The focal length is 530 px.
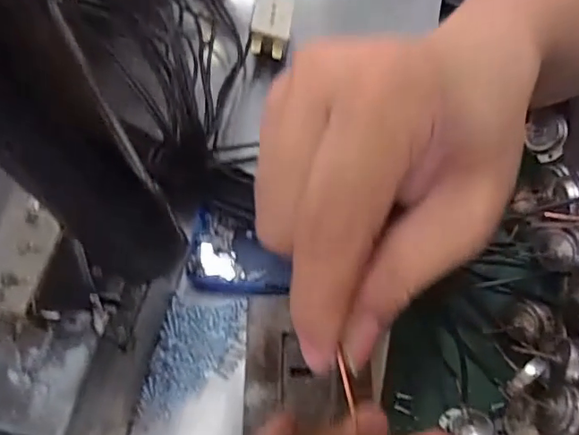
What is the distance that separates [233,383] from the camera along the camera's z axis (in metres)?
0.29

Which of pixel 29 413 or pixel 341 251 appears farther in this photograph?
pixel 29 413

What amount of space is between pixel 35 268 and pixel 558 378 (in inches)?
9.61

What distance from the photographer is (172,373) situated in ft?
0.94

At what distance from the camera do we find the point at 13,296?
0.683 ft

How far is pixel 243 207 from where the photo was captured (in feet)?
1.03

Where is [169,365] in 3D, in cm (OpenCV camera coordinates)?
(-6.6, 8.3, 28.9)

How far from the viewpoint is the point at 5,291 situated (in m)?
0.21

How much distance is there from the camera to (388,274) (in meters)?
0.15

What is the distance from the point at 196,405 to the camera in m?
0.28

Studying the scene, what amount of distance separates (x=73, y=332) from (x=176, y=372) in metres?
0.08

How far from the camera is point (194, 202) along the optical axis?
31.3 cm

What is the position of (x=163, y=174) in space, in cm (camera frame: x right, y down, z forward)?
(-7.2, -2.4, 30.8)

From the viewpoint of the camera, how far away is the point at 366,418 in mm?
152

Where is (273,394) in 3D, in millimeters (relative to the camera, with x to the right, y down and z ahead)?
(-8, 88, 257)

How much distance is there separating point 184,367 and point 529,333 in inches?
7.62

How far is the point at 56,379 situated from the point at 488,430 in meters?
0.21

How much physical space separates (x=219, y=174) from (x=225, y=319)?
84mm
